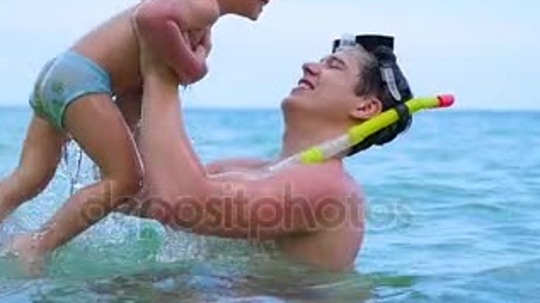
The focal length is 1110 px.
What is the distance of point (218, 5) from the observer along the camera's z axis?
431 centimetres

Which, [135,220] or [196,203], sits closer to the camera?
[196,203]

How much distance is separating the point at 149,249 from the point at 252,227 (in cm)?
122

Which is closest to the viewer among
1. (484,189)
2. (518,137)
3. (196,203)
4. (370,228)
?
(196,203)

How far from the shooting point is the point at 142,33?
412cm

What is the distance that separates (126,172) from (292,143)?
703 mm

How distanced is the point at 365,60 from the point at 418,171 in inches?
283

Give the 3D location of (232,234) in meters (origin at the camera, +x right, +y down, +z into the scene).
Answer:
(-0.15, 0.32, 4.34)

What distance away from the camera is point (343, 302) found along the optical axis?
4183 millimetres

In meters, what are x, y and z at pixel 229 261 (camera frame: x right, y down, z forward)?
(-0.17, 0.47, 4.73)

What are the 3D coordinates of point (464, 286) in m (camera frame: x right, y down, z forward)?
(0.82, 0.57, 4.72)

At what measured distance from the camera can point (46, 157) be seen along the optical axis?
484 cm

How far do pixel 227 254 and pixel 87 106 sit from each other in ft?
3.00

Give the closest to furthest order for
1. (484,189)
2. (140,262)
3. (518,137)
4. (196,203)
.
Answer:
(196,203)
(140,262)
(484,189)
(518,137)

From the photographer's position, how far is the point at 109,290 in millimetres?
4273

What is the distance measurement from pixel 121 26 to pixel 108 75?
8.1 inches

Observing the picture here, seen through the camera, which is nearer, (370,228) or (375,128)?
(375,128)

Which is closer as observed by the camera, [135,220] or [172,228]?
[172,228]

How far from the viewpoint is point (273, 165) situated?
4.55 meters

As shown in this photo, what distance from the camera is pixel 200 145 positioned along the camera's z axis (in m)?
18.4

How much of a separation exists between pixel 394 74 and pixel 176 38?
0.98 m

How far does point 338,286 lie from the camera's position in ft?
14.5

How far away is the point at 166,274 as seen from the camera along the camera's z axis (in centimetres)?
456
